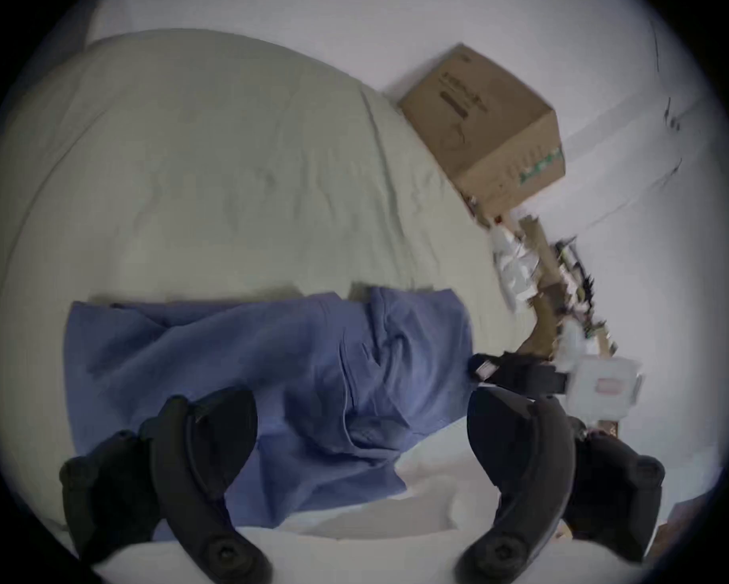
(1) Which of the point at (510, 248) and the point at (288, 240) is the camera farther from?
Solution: point at (510, 248)
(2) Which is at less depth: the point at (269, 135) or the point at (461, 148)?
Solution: point at (269, 135)
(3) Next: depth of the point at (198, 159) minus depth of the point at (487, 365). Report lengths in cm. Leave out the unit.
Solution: -6.9
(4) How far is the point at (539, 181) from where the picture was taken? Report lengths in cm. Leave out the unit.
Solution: 76.0
